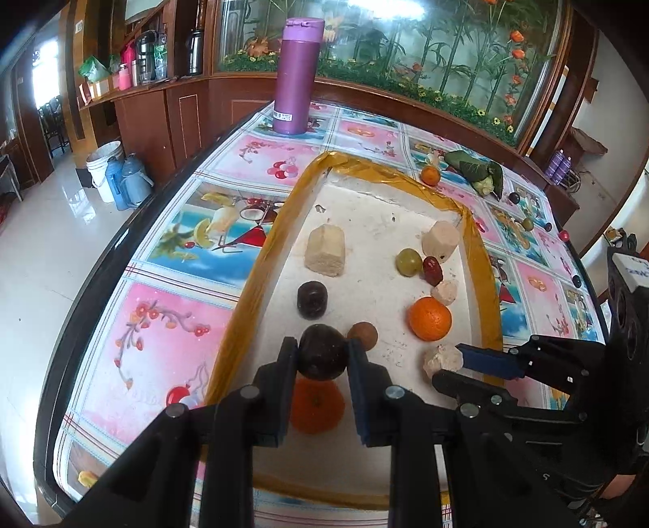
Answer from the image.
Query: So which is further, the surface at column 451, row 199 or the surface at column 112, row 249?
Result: the surface at column 451, row 199
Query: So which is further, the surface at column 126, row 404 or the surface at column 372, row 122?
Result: the surface at column 372, row 122
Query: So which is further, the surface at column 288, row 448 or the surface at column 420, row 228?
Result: the surface at column 420, row 228
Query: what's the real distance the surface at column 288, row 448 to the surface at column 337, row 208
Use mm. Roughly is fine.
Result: 225 millimetres
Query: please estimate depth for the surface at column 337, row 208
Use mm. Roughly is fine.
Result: 259 millimetres
